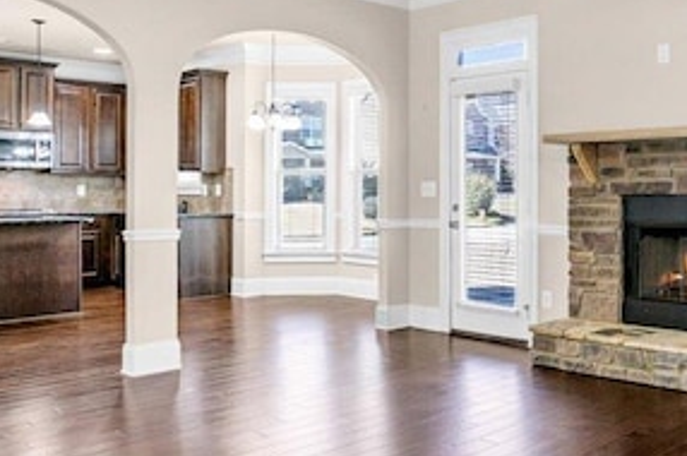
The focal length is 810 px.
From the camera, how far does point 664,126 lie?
5.21 metres

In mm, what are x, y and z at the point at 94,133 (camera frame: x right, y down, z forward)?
(-3055, -1224, 10874)

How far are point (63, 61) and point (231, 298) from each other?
387 centimetres

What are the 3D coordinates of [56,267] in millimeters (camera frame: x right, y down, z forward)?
(-2609, 344, 8202)

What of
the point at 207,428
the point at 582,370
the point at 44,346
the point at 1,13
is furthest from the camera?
the point at 1,13

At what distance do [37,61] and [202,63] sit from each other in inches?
77.0

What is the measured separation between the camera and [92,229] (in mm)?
10754

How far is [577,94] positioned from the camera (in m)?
5.78

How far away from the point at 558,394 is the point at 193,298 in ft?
18.2

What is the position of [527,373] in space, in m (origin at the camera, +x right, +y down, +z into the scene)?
(1.22, 0.96, 5.31)

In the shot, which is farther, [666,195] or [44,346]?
[44,346]

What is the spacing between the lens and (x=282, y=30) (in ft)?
20.8

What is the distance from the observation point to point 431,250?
7.07 metres

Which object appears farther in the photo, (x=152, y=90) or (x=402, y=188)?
(x=402, y=188)

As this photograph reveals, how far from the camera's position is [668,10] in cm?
516

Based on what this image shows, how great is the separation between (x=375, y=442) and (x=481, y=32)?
374 centimetres

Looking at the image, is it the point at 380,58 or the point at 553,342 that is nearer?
the point at 553,342

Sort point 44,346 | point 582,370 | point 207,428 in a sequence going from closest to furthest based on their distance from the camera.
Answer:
point 207,428, point 582,370, point 44,346

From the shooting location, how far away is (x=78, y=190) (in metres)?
11.0

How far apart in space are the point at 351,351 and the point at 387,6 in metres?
2.94

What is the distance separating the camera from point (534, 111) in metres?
6.08

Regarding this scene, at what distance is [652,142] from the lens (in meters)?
5.29

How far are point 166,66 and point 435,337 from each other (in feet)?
9.74
